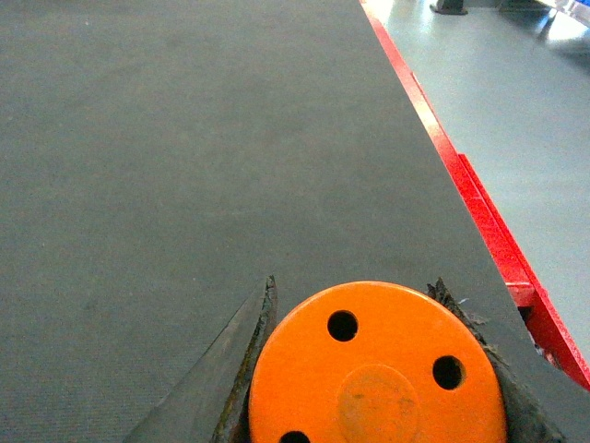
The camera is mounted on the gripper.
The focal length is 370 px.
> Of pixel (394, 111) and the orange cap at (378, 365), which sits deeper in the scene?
Pixel (394, 111).
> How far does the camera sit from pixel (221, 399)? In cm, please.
6.2 centimeters.
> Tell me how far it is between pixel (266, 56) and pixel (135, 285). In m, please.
0.524 meters.
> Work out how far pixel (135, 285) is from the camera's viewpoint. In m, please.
0.329 meters.
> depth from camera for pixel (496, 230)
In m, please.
0.393 meters.
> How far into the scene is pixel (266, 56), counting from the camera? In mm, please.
687 millimeters.
